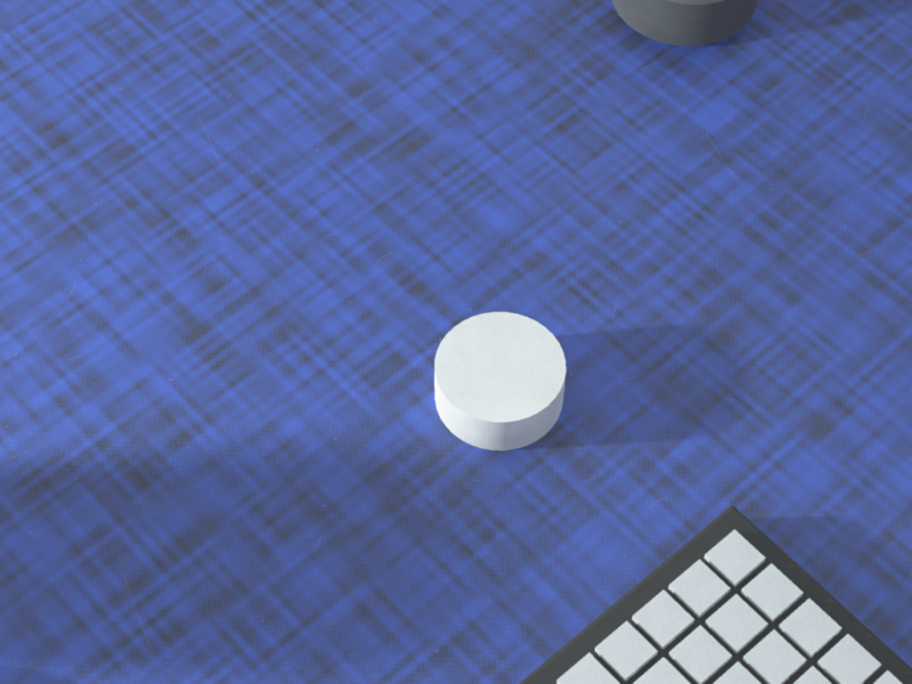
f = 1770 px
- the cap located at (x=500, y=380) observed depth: 70.1 centimetres
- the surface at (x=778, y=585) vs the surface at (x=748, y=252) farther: The surface at (x=748, y=252)
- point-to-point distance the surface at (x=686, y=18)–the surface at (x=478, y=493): 25.6 centimetres
